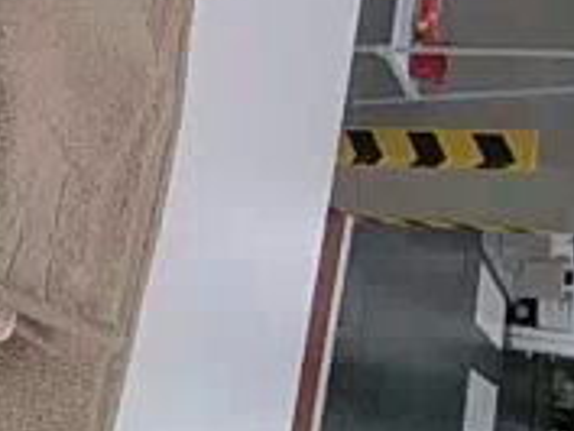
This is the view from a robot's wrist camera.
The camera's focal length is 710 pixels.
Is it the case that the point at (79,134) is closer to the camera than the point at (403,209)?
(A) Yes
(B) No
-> A
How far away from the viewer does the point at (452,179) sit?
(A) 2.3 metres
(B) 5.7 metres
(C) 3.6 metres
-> A
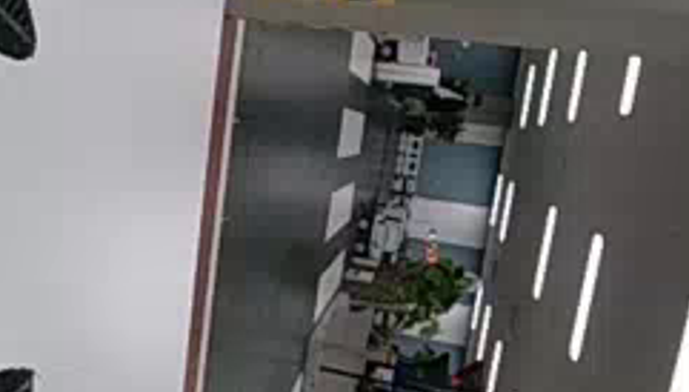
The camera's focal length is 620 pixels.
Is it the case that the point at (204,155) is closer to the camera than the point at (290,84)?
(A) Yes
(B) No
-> A
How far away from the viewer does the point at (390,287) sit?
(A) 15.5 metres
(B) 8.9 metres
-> B
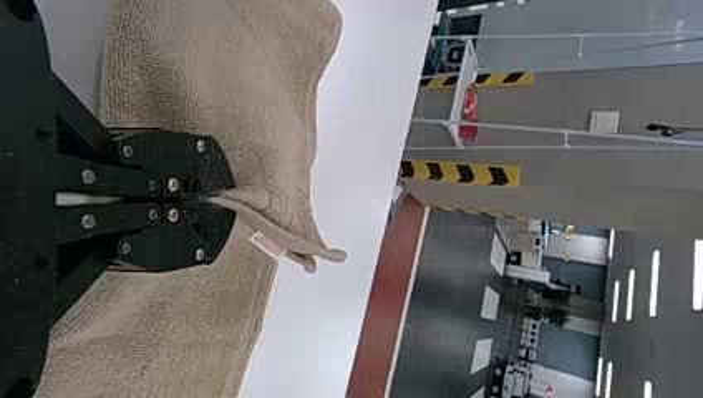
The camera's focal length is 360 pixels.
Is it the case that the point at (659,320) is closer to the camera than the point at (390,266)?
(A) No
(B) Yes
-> A
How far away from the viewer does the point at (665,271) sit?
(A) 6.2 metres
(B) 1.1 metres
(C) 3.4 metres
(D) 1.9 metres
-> A
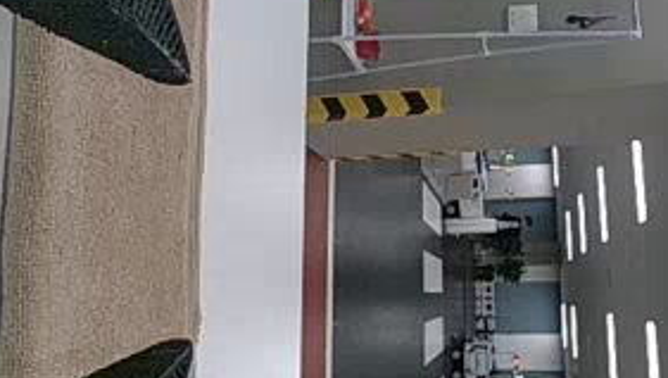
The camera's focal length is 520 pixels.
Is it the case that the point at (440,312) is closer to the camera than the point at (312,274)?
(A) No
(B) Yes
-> A
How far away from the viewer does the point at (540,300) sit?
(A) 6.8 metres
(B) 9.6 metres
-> B
